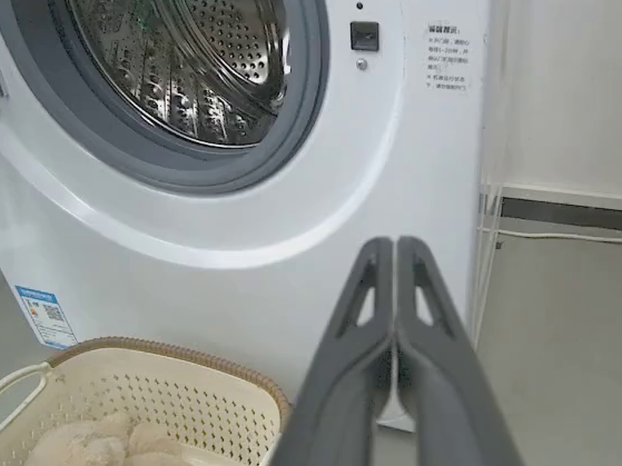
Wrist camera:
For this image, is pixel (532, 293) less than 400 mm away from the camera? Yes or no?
no

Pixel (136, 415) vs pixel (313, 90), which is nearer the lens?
pixel (313, 90)

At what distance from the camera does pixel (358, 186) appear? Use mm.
484

